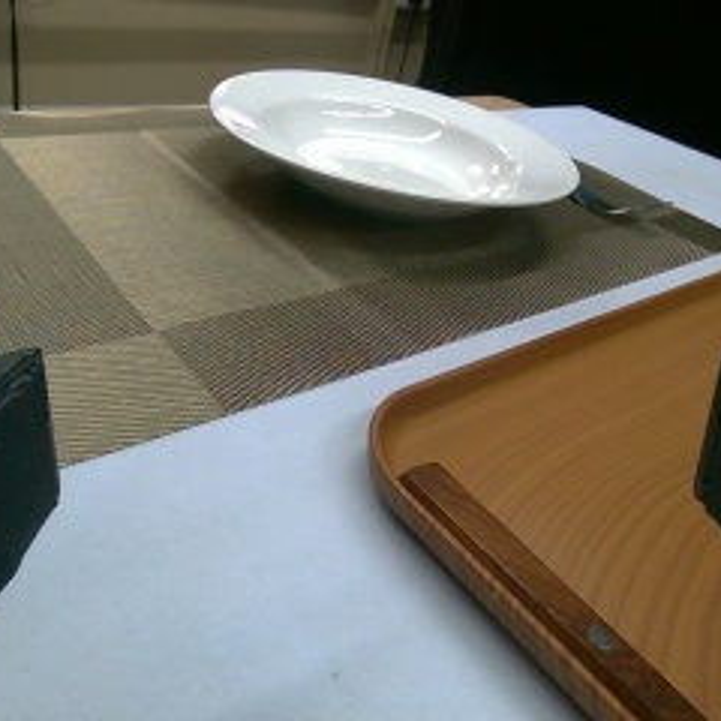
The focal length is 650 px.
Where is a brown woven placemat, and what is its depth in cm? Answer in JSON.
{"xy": [205, 292], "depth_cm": 26.6}
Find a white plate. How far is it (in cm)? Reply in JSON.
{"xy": [416, 157], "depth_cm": 42.9}
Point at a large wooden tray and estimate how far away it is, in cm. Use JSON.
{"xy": [539, 446], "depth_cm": 21.8}
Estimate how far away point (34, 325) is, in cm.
23.0
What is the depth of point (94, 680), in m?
0.137
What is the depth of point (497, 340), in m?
0.274
